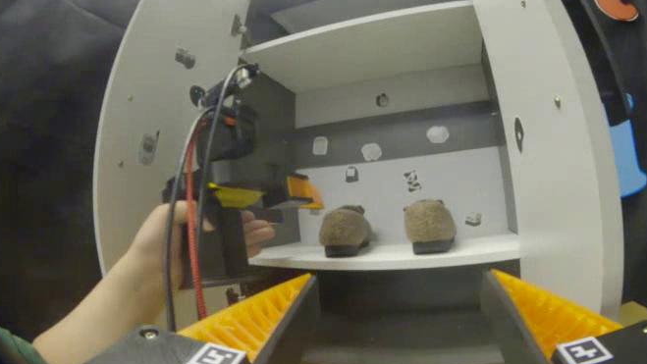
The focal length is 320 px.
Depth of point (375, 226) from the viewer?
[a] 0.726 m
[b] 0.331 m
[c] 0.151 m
a
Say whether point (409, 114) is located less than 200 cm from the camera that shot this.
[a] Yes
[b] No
a
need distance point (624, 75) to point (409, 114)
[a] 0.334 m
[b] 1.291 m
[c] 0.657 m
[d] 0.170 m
c
